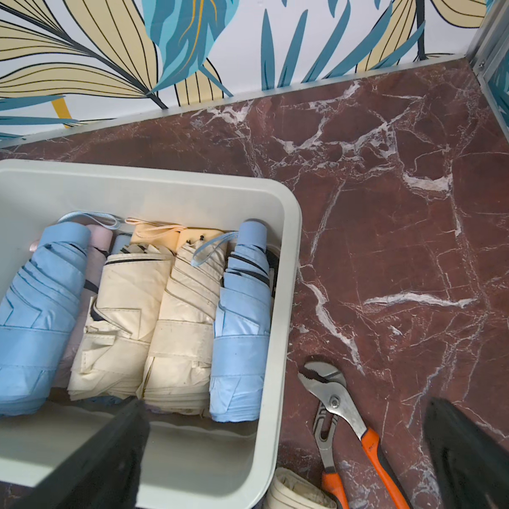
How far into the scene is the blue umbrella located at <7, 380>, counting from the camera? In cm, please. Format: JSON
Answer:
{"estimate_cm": 22.9}
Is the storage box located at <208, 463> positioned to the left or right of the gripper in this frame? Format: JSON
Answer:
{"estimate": "left"}
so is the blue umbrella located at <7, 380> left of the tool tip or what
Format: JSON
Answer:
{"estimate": true}
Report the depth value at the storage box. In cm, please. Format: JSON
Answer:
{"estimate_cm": 21.1}
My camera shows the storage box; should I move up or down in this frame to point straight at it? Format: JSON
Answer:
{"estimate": "down"}
